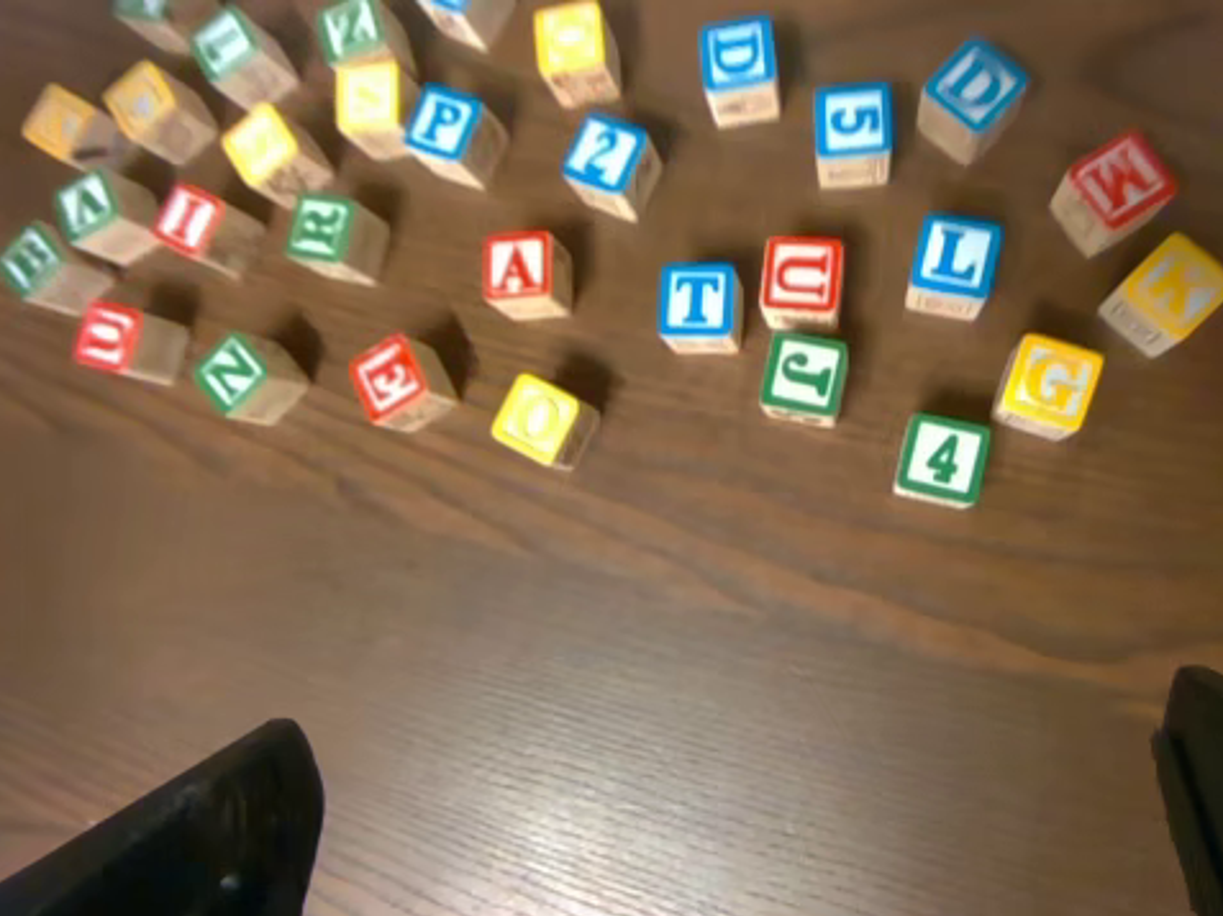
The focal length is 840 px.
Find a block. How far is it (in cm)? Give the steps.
Position in the image: (1119, 188)
Edges: (1085, 159), (1138, 229)
Span in pixels = sqrt((1138 - 1085)^2 + (229 - 159)^2) = 88 px
Actual span ≈ 3.3 cm
Distance = focal length * actual span / span in pixels = 840 * 3.3 / 88 = 31.5 cm
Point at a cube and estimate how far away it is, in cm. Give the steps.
Position in the image: (978, 88)
Edges: (936, 72), (1003, 128)
Span in pixels = sqrt((1003 - 936)^2 + (128 - 72)^2) = 87 px
Actual span ≈ 3.5 cm
Distance = focal length * actual span / span in pixels = 840 * 3.5 / 87 = 33.8 cm
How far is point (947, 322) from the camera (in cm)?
34.9
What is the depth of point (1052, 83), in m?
0.35
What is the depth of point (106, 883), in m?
0.06
